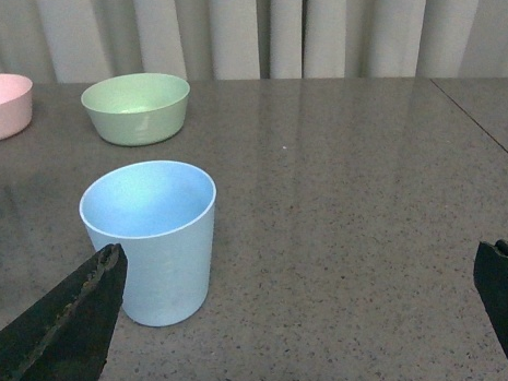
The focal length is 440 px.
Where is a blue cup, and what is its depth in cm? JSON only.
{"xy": [150, 237], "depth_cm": 21.7}
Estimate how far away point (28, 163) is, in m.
0.444
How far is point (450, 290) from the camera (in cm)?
29.3
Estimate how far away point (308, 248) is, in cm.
33.1
